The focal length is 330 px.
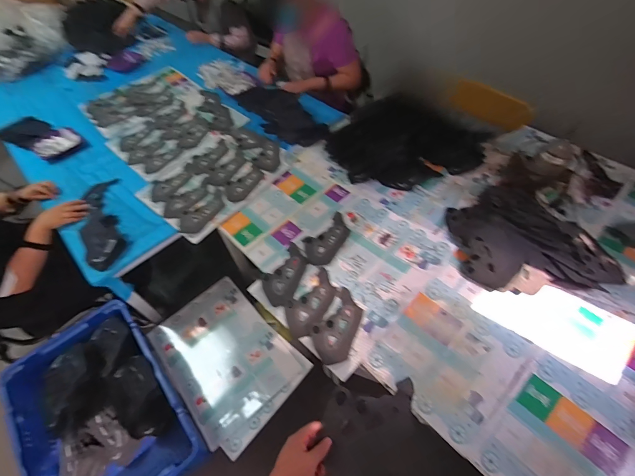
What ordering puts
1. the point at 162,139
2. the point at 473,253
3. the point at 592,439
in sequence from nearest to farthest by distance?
the point at 592,439
the point at 473,253
the point at 162,139

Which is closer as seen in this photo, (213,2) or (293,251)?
(293,251)

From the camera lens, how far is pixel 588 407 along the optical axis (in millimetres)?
818

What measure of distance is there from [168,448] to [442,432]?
0.937 metres

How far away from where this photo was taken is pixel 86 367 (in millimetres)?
1153

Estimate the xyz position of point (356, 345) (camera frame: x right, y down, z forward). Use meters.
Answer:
(0.106, 0.294, 0.891)

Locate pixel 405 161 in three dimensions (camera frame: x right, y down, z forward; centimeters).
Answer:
(33.9, -29.4, 126.0)

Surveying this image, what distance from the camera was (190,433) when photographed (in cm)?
98.8

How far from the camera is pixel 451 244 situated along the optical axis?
42.34 inches

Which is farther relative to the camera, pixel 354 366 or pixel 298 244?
pixel 298 244

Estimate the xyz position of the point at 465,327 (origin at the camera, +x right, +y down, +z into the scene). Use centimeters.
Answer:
(41.6, 25.2, 91.6)

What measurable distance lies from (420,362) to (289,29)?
5.822ft

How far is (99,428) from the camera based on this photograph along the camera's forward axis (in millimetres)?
1082

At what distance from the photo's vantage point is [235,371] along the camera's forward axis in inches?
49.60

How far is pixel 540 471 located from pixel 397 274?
0.553 m

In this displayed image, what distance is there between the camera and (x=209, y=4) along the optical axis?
2.158 metres

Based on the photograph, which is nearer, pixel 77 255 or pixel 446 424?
pixel 446 424

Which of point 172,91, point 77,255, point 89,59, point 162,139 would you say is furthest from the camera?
point 89,59

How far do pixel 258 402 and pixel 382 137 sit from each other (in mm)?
1114

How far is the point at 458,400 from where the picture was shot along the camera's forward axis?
31.88 inches

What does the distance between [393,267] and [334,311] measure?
239 mm

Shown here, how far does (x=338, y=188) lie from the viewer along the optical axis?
4.140 ft

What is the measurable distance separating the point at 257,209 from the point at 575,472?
1.138 m
